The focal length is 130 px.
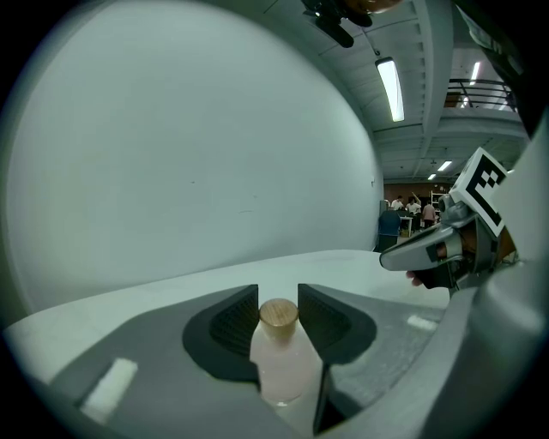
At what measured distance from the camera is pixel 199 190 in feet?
1.009

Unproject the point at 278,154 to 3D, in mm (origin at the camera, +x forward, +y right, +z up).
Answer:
(471, 8, 253)

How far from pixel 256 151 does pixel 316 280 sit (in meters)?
0.436

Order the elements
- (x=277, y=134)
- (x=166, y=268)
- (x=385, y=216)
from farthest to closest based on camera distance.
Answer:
(x=385, y=216)
(x=277, y=134)
(x=166, y=268)

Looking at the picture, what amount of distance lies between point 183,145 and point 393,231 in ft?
8.916

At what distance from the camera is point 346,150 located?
3.032 feet

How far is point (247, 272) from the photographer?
0.327 meters

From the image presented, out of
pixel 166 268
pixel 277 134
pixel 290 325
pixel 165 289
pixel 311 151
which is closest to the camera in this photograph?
pixel 290 325

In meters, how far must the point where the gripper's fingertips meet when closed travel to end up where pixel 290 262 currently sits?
0.291

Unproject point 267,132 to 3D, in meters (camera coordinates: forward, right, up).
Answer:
(0.431, -0.034, 0.328)

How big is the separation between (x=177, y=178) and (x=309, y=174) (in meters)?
0.537

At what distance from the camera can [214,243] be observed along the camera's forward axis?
342 mm

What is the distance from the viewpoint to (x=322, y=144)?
0.674 metres

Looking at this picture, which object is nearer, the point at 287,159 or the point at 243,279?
the point at 243,279

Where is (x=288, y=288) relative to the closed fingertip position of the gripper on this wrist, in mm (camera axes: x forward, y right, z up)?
(158, 19, -100)

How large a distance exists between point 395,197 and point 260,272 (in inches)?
218.95

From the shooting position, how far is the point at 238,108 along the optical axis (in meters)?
0.349

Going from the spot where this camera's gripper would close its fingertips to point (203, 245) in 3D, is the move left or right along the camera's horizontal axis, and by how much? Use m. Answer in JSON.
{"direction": "left", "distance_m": 0.205}

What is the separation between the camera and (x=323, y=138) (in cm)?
68.6

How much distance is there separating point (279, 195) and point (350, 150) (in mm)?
967

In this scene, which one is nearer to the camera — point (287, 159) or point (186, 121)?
point (186, 121)

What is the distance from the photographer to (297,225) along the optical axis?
0.563 m

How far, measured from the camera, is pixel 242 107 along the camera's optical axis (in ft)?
1.170

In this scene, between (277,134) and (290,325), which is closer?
(290,325)

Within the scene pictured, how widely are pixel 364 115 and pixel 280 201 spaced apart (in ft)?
7.565

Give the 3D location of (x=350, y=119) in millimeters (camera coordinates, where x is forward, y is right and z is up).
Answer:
(1028, 759, 1033)

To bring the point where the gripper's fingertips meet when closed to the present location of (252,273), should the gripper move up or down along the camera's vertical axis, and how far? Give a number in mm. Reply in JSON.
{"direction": "down", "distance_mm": 87}
